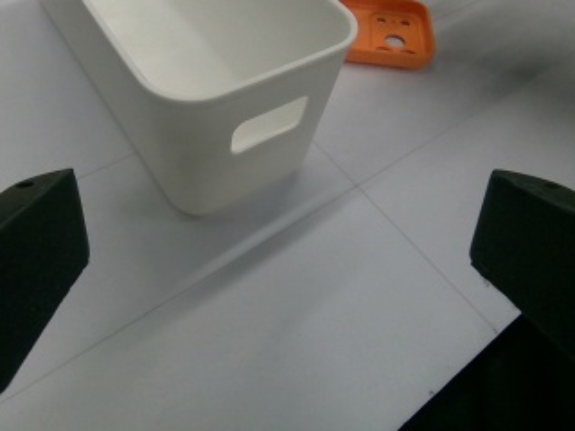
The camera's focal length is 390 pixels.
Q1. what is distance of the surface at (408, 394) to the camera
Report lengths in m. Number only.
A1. 0.184

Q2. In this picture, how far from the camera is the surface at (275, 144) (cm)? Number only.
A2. 19.0

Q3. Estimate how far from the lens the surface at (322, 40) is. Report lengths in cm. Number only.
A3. 18.7

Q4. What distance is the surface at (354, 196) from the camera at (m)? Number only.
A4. 0.238

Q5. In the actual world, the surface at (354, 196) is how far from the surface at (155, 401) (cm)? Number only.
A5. 15.3

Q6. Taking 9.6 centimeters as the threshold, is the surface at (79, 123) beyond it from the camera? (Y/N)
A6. Y

